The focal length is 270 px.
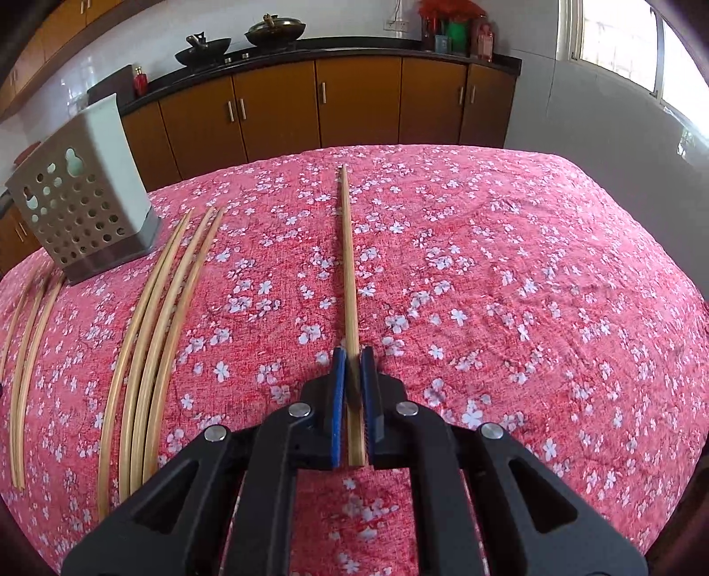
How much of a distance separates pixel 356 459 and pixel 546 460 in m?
0.094

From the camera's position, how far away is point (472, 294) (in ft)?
0.523

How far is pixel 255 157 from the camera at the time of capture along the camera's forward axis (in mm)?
1228

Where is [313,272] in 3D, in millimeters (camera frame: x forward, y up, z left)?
(175, 10, 26)

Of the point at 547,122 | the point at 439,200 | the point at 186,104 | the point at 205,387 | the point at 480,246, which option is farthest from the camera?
the point at 547,122

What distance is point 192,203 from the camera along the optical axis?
24.3 cm

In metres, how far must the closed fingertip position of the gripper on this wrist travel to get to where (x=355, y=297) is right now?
0.042

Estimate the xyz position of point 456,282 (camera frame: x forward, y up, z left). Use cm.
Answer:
(16.6, 0.4, -6.5)

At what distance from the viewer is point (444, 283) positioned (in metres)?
0.165

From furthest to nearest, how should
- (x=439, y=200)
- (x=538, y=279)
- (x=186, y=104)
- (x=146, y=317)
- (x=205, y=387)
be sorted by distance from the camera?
(x=186, y=104) → (x=439, y=200) → (x=538, y=279) → (x=146, y=317) → (x=205, y=387)

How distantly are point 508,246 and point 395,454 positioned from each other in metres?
0.190

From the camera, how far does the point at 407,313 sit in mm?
151

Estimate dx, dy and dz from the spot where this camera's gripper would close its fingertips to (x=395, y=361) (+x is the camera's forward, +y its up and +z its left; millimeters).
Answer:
(3, 0, -20)

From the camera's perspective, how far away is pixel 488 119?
4.229ft

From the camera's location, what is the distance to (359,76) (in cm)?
102.6

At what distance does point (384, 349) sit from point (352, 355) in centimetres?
1.8

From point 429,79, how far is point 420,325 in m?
1.480

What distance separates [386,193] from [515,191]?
0.519 feet

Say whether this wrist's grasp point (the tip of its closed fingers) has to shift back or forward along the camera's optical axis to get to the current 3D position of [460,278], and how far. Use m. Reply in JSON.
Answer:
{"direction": "forward", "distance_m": 0.038}

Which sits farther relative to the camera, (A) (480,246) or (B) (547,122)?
(B) (547,122)

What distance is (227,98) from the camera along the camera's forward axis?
37.20 inches

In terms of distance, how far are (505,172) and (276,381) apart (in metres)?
0.348

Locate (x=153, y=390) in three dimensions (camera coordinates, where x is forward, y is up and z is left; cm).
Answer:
(11.7, -5.8, 11.4)

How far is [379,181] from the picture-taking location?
0.256 meters

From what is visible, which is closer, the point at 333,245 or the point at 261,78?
the point at 333,245

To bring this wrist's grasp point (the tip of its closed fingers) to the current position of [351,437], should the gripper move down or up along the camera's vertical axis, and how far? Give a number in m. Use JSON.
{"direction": "down", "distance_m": 0.028}

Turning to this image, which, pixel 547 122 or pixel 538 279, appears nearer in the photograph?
pixel 538 279
